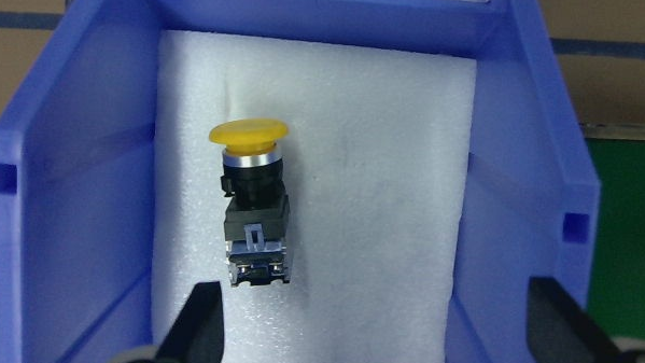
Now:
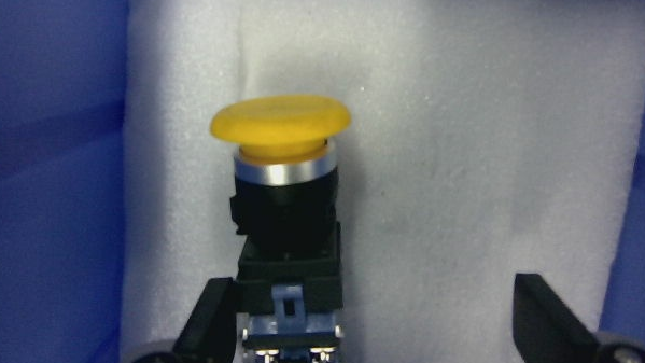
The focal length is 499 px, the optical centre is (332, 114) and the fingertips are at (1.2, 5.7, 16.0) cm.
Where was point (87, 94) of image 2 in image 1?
[134, 119]
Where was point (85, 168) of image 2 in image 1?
[134, 163]
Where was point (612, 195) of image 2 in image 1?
[455, 177]
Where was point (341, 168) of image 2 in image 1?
[285, 160]
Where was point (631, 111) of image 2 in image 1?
[463, 126]
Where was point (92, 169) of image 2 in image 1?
[137, 164]
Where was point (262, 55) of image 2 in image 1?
[239, 95]
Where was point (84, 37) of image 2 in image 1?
[134, 87]
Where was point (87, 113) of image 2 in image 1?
[134, 131]
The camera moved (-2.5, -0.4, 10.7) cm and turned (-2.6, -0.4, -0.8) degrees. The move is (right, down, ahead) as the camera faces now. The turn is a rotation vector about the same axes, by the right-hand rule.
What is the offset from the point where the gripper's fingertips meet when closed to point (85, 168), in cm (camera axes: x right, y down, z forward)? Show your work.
Same point in image 1: (134, 163)
Lens distortion: small
With the camera's turn undone = (134, 163) rotated by (2.6, 0.4, 0.8) degrees = (138, 137)
Disparity in x = 138 − 85 = 53 px
Pixels from centre = 138 − 332 = -194 px
Depth = (focal length × move right − pixels from centre × move ahead) / disparity = (499 × (-2.5) − (-194) × 10.7) / 53 = (-1247.5 − (-2075.8)) / 53 = 828.3 / 53 = 15.6 cm
Right of the camera = (x − centre x) × depth / focal length = (85 − 332) × 15.6 / 499 = -7.7 cm
Down from the camera = (y − centre y) × depth / focal length = (168 − 114) × 15.6 / 499 = 1.7 cm
Offset = (right, down, depth) − fingertips = (-7.7, 1.7, 15.6) − (1.2, 5.7, 16.0) = (-8.9, -4.0, -0.4) cm
Between the fingers? no
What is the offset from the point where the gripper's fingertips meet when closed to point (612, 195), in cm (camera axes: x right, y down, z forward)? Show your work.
Same point in image 1: (455, 177)
Lens distortion: small
With the camera's turn undone = (455, 177) rotated by (2.6, 0.4, 0.8) degrees = (457, 156)
Disparity in x = 457 − 612 = -155 px
Pixels from centre = 457 − 332 = 125 px
Depth = (focal length × move right − pixels from centre × move ahead) / disparity = (499 × (-2.5) − 125 × 10.7) / (-155) = (-1247.5 − 1337.5) / (-155) = -2585 / (-155) = 16.7 cm
Right of the camera = (x − centre x) × depth / focal length = (612 − 332) × 16.7 / 499 = 9.4 cm
Down from the camera = (y − centre y) × depth / focal length = (195 − 114) × 16.7 / 499 = 2.7 cm
Offset = (right, down, depth) − fingertips = (9.4, 2.7, 16.7) − (1.2, 5.7, 16.0) = (8.2, -3.0, 0.7) cm
Between the fingers? no
